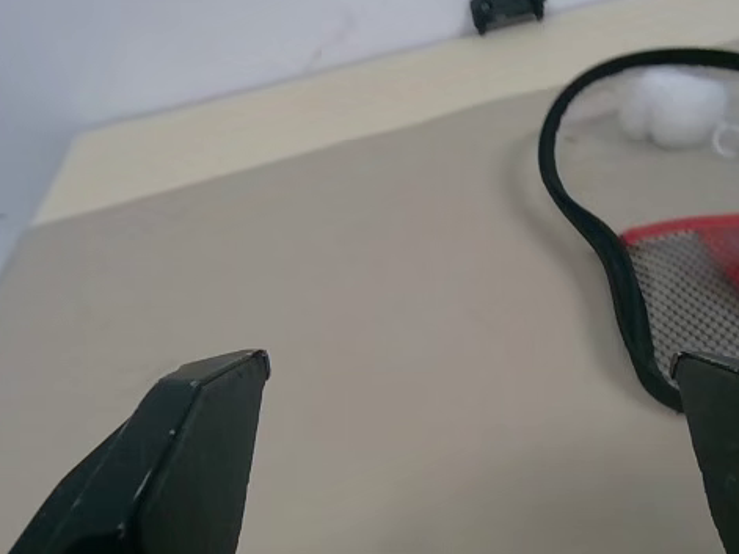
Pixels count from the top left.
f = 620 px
### How far away does the surface at (217,397) sit from the point where this was shot, in mm?
79mm

### depth from camera for the surface at (223,551)
Measure in mm.
78mm

### Give the depth of the surface at (694,328) relative to the camera. Measure in mm.
217mm

### For this photo, is the surface at (115,466) or the surface at (666,313) closer to the camera?
the surface at (115,466)

### Give the depth of the surface at (736,546) relative to the camera. Measure in mm.
76mm

### Work out how far the surface at (236,471) is from the camera's viewpoint. Measure in mm.
84mm

